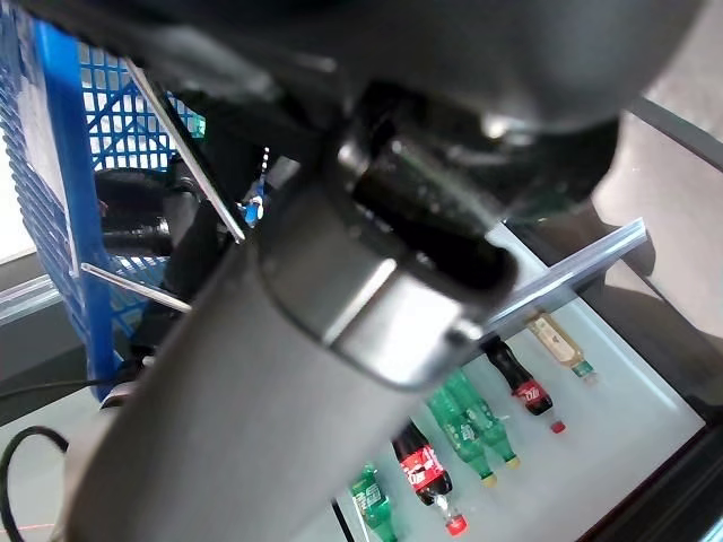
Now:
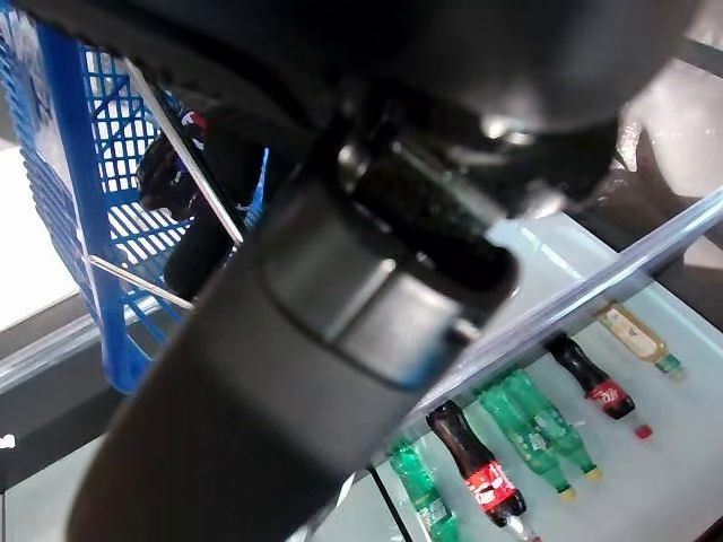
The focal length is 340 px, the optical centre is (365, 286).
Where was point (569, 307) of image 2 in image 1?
[503, 312]
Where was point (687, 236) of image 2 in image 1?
[606, 258]
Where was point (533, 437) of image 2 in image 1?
[464, 428]
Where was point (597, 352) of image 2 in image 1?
[524, 355]
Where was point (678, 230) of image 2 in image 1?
[600, 252]
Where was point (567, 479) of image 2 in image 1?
[490, 467]
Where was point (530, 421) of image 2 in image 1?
[462, 414]
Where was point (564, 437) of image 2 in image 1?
[490, 429]
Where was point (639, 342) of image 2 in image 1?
[561, 348]
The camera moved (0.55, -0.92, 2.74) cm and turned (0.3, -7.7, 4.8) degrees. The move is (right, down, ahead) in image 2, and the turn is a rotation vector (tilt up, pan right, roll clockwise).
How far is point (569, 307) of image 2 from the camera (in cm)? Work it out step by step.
In image 1: (503, 312)
Lens distortion: small
With the camera's turn undone = (503, 312) rotated by (-0.3, 7.7, -4.8) degrees = (562, 301)
Parallax in x = 562 - 569 = -7 px, too small to triangulate
Depth: about 53.6 cm
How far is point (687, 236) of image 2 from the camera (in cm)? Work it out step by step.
In image 1: (606, 258)
Lens distortion: small
With the camera's turn undone = (606, 258) rotated by (-0.3, 7.7, -4.8) degrees = (678, 232)
Parallax in x = 678 - 687 = -9 px, too small to triangulate
Depth: about 56.7 cm
